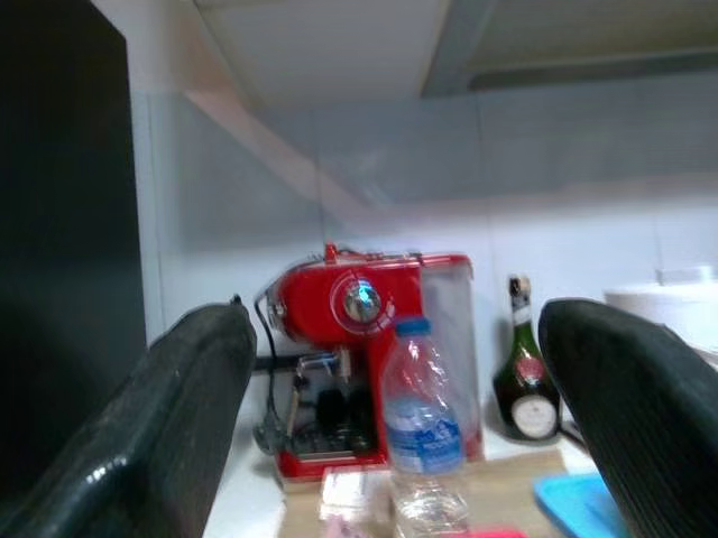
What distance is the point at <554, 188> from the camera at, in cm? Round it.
78 cm.
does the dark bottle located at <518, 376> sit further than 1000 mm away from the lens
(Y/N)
N.
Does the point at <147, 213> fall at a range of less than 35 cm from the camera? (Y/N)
N.
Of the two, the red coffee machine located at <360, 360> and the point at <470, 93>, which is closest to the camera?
The red coffee machine located at <360, 360>.
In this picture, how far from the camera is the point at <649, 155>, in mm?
803 mm.
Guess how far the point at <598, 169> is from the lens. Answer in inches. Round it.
31 in.
